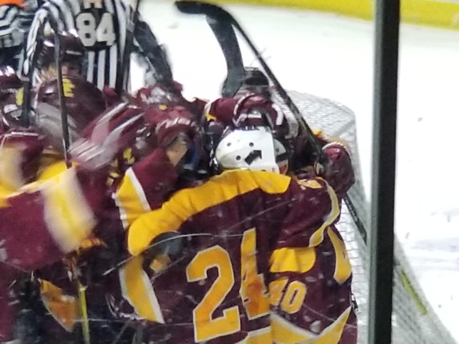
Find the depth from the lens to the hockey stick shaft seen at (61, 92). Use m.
3.912 m
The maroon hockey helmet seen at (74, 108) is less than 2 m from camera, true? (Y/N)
N
